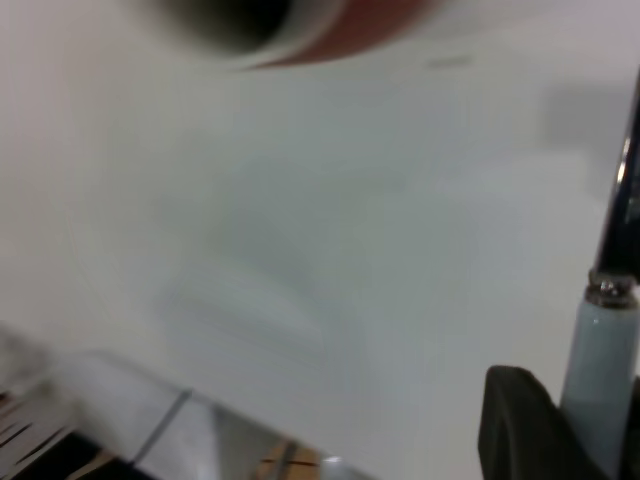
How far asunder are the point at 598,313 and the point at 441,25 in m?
0.15

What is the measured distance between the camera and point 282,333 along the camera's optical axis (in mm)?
352

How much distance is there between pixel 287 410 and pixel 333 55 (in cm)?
22.2

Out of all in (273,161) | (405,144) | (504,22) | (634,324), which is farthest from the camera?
(273,161)

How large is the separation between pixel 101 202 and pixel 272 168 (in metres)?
0.14

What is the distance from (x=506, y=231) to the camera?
0.26 m

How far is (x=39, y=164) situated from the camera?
397 mm

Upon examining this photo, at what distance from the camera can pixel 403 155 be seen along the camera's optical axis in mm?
263

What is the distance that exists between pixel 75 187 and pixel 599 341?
35.0cm

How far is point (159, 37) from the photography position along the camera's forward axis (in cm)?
30.1

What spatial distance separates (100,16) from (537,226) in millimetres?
237

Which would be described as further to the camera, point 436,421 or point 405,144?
point 436,421

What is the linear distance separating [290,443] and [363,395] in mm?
80

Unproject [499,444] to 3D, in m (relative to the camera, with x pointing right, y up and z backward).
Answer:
(0.032, -0.035, -0.106)

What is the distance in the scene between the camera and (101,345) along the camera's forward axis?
457mm

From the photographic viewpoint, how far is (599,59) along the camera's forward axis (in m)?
0.21

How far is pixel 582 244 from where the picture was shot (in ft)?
0.79

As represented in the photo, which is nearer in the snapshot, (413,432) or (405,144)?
(405,144)

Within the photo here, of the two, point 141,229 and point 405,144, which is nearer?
point 405,144

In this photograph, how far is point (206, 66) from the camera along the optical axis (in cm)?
29.5

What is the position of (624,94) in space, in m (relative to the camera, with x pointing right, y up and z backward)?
(0.107, 0.052, -0.211)

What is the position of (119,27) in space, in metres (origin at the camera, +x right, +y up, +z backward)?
(-0.099, 0.110, -0.311)

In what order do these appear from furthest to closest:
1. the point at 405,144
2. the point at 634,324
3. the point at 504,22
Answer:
the point at 405,144
the point at 504,22
the point at 634,324
